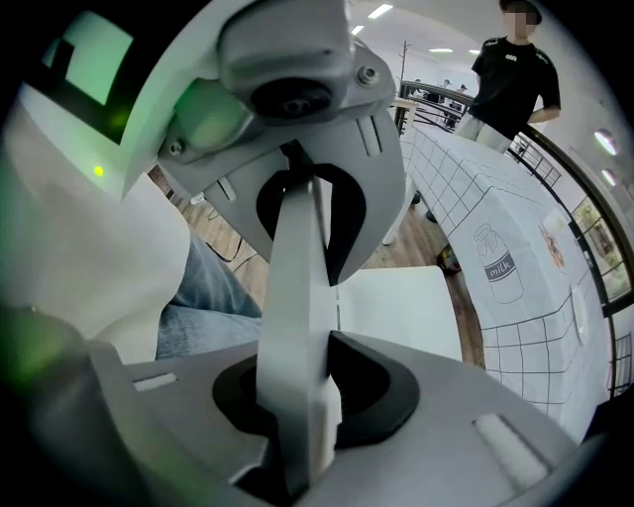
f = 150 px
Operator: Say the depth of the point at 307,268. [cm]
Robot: 6.8 centimetres, roughly.
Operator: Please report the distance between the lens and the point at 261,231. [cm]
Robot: Maybe 8.2 centimetres.
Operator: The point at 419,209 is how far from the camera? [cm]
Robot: Somewhere near 115.7 centimetres.
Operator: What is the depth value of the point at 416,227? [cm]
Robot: The point at 416,227 sits about 106.2 centimetres away.
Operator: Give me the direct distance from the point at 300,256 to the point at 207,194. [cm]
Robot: Straight line: 5.9 centimetres.
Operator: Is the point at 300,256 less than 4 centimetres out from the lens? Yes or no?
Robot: No
